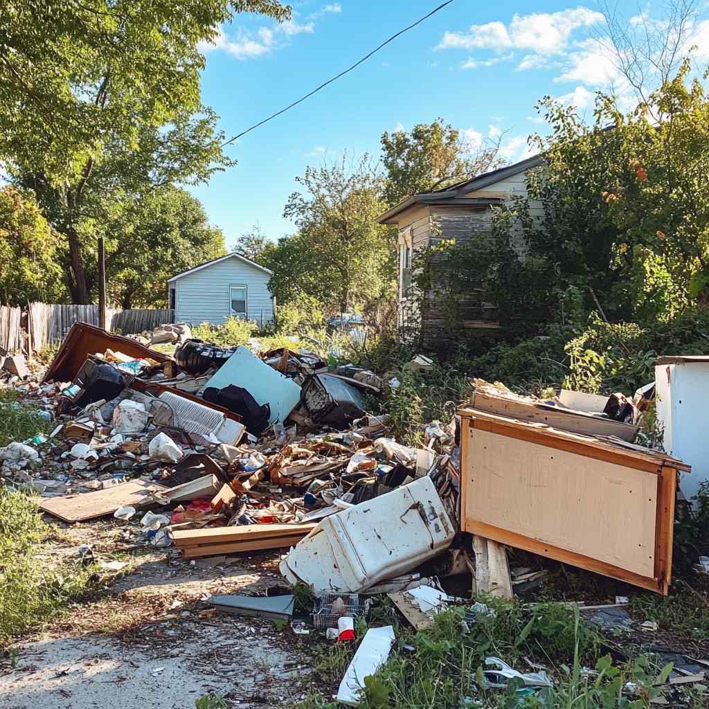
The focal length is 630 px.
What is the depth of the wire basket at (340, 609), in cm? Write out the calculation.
Opposite edges: (312, 612), (368, 611)
True size ≈ 32.0 cm
Size in pixels = √((368 - 312)² + (612 - 611)²) = 56 px
Distance from the camera = focal length × true size / size in pixels = 630 × 32.0 / 56 = 360.0 cm
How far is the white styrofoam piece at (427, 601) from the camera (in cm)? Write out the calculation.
Opposite edges: (407, 596), (448, 596)
True size ≈ 23.9 cm
Size in pixels = 448 - 407 = 41 px
Distance from the camera = focal length × true size / size in pixels = 630 × 23.9 / 41 = 367.2 cm
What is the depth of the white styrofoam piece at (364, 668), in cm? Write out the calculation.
Opposite edges: (388, 625), (347, 704)
True size ≈ 42.1 cm
Size in pixels = √((388 - 347)² + (704 - 625)²) = 89 px
Distance from the camera = focal length × true size / size in pixels = 630 × 42.1 / 89 = 298.0 cm
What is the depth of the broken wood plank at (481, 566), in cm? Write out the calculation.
Opposite edges: (478, 537), (480, 596)
True size ≈ 37.1 cm
Size in pixels = √((480 - 478)² + (596 - 537)²) = 59 px
Distance from the camera = focal length × true size / size in pixels = 630 × 37.1 / 59 = 396.2 cm
